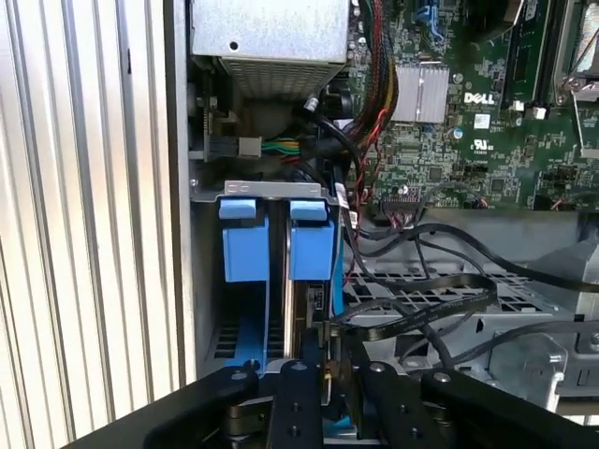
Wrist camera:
- please estimate depth for the point at (378,97)
I need it in m. Answer in JSON.
- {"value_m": 0.233}
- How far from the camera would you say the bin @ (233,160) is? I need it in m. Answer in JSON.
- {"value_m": null}
- Point to a blue carrier, then give the depth in m. Answer in JSON.
- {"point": [309, 247], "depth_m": 0.177}
